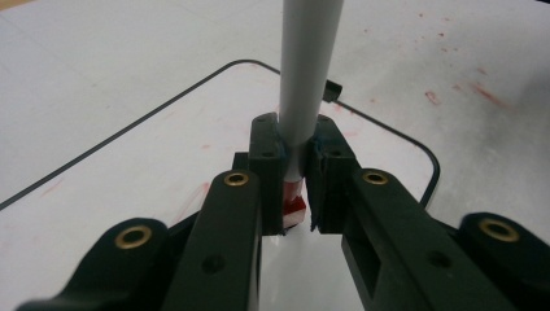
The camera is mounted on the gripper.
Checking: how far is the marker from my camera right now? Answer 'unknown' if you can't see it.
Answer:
around 83 millimetres
